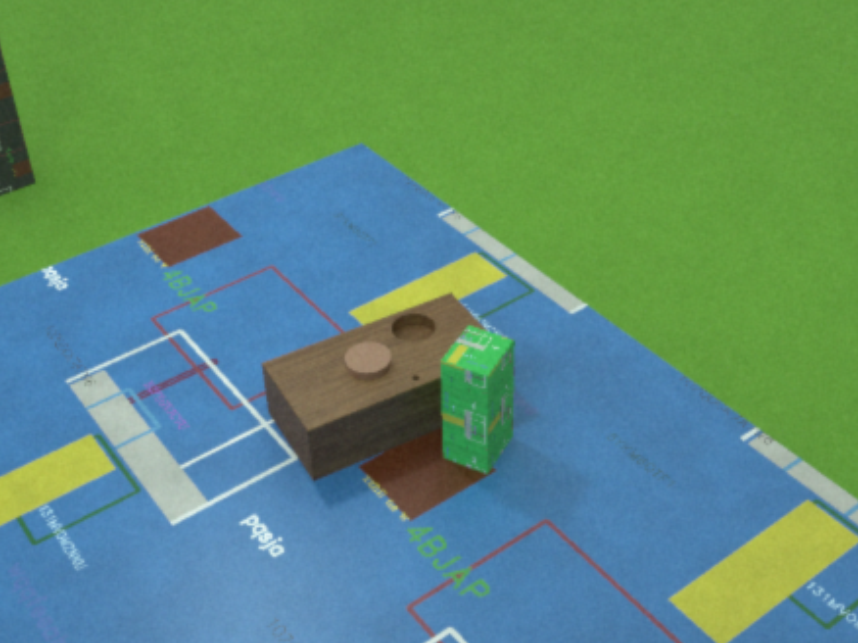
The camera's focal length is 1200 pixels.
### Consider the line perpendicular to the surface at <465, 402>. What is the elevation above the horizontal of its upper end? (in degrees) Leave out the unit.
0

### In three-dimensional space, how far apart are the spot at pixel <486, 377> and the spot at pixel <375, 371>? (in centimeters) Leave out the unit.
10

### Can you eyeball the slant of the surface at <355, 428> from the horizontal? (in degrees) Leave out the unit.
90

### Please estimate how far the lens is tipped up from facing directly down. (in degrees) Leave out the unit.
50

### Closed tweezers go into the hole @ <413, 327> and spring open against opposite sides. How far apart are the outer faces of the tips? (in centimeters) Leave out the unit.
3

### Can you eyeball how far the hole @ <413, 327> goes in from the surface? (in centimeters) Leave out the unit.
1

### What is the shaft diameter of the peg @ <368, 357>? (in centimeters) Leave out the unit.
3

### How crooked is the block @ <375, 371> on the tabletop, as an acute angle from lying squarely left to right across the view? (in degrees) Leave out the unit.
29

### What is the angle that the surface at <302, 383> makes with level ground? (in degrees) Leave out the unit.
0

